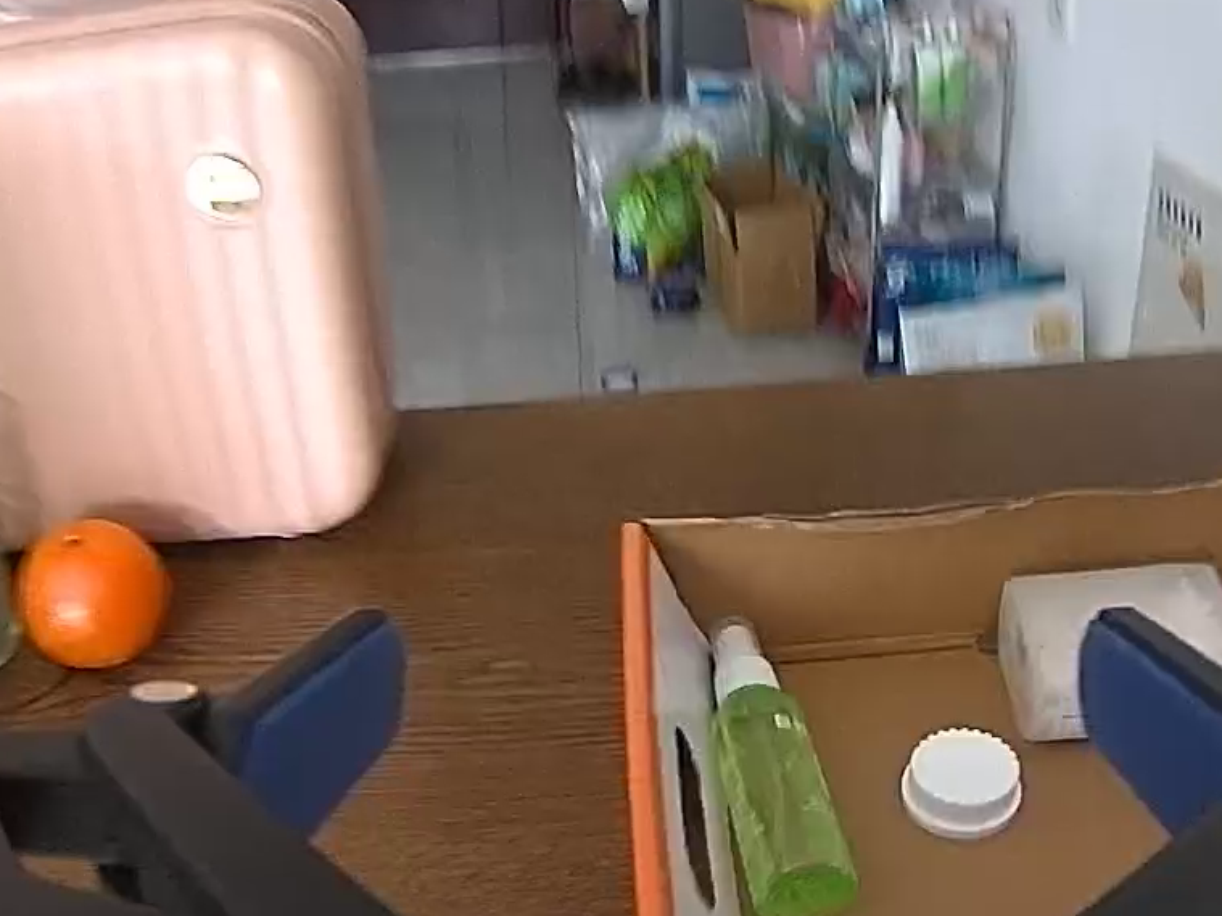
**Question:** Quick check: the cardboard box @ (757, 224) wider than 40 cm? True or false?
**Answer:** false

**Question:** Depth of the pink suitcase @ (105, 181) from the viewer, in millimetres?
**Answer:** around 416 mm

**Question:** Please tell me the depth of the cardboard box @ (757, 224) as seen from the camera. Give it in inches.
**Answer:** around 90.8 in

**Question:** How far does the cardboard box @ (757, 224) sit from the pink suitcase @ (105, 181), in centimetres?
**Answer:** around 191.6 cm

